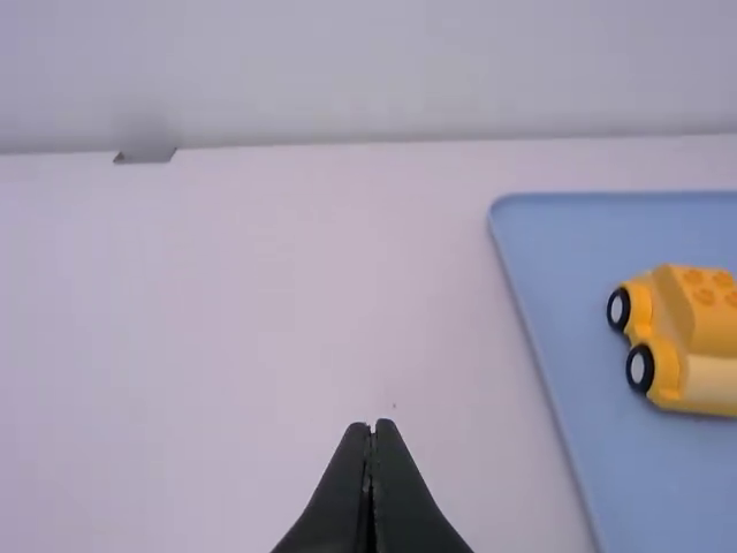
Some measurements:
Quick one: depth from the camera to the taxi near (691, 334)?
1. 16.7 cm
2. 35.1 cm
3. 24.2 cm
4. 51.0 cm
3. 24.2 cm

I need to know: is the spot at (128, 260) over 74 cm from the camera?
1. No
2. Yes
1. No

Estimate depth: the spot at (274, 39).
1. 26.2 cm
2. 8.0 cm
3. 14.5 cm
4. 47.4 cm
4. 47.4 cm

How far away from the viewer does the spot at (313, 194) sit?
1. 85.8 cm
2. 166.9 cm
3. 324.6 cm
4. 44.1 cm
4. 44.1 cm

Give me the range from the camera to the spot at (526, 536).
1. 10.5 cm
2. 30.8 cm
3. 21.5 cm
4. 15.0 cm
3. 21.5 cm

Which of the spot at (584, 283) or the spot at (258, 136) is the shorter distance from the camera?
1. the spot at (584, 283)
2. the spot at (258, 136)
1. the spot at (584, 283)

